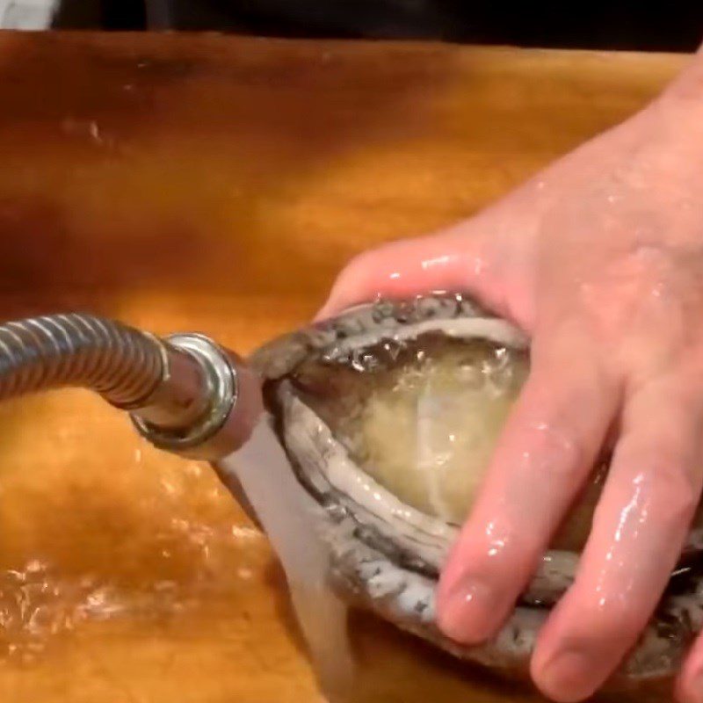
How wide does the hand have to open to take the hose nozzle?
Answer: 29 millimetres
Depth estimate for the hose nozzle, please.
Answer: 515 millimetres
